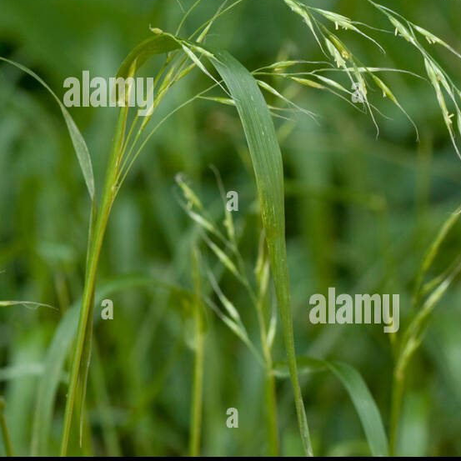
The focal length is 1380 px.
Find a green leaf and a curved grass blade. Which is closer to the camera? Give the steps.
Green leaf: pixel (268, 199), depth ≈ 43.8 cm
Curved grass blade: pixel (358, 400), depth ≈ 53.8 cm
Depths: 43.8 < 53.8
Answer: green leaf
